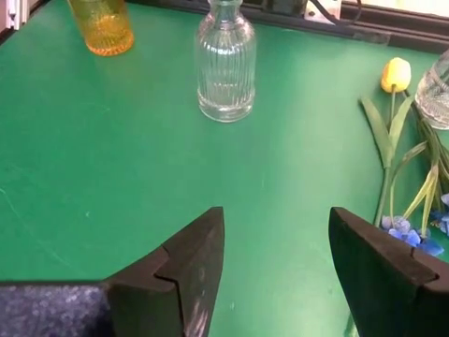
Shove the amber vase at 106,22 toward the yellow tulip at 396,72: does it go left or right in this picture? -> Right.
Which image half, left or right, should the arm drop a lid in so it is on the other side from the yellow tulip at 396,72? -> Left.
